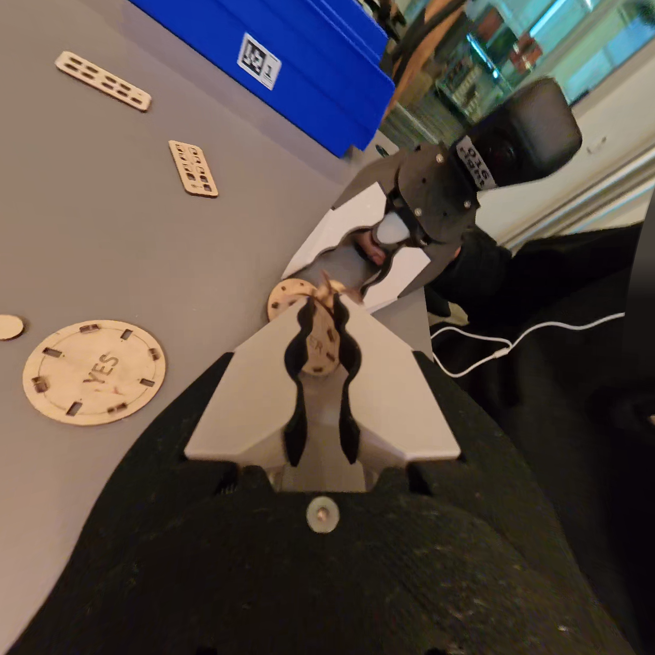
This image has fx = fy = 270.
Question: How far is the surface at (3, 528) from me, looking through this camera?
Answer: About 10.0 centimeters.

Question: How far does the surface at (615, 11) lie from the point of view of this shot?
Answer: About 271.3 centimeters.

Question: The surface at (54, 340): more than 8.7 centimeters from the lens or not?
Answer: Yes.

